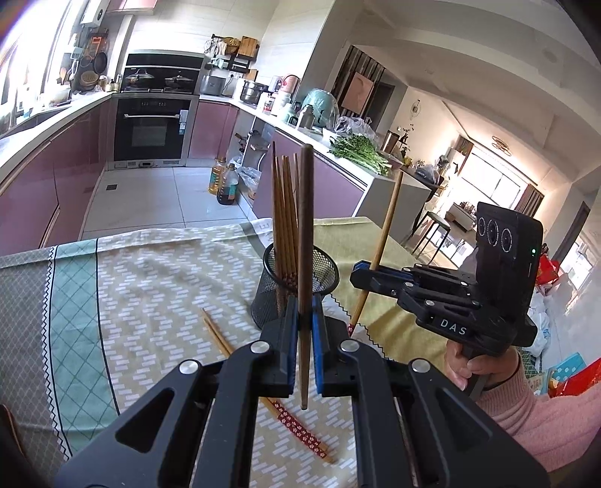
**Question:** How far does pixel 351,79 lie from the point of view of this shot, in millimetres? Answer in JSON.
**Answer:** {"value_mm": 2926}

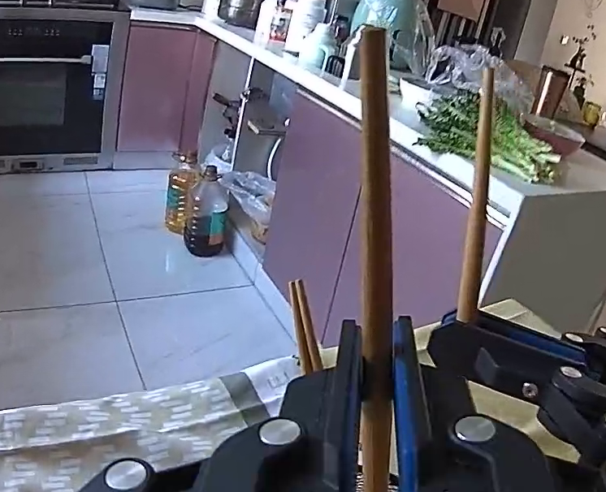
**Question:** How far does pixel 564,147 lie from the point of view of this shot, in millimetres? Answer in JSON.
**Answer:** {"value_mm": 1018}

